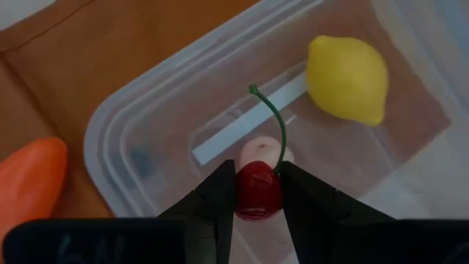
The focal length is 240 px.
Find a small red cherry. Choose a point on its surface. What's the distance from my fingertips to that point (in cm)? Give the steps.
Where the fingertips would meet: pixel (258, 175), depth ≈ 11.0 cm
Small red cherry: pixel (258, 182), depth ≈ 9.5 cm
Forward = object depth - fingertip depth = 9.5 - 11.0 = -1.5 cm
Right of the fingertips ≈ -0.1 cm
Down from the fingertips ≈ 0.0 cm
Distance = √(forward² + right² + down²) = √((-1.5)² + (-0.1)² + 0.0²) = 1.5 cm
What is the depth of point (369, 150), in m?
0.168
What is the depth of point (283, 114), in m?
0.164
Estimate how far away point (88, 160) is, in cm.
15.1
